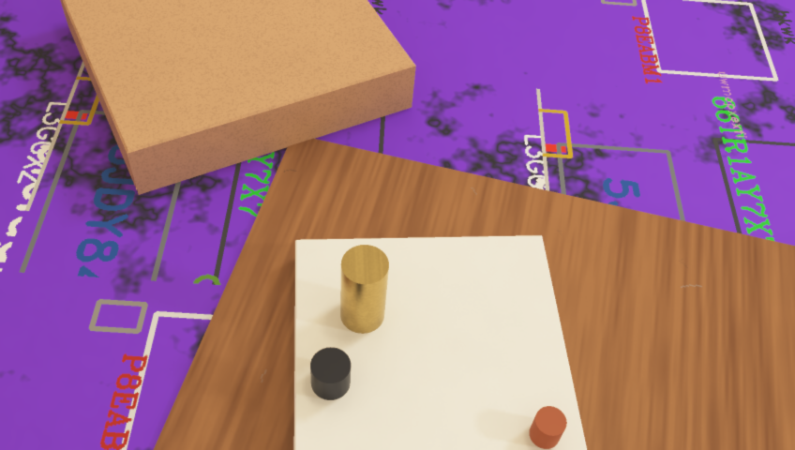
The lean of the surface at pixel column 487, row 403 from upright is 90 degrees.
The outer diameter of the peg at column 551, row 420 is 0.9 cm.
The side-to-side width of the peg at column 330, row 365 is 1.2 cm.
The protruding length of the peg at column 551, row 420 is 1.0 cm.
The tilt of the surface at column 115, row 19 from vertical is 90 degrees.
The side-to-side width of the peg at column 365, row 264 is 1.4 cm.
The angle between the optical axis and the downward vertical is 38 degrees.
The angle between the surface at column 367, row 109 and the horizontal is 90 degrees.
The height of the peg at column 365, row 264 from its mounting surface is 2.9 cm.
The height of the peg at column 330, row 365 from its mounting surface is 1.1 cm.
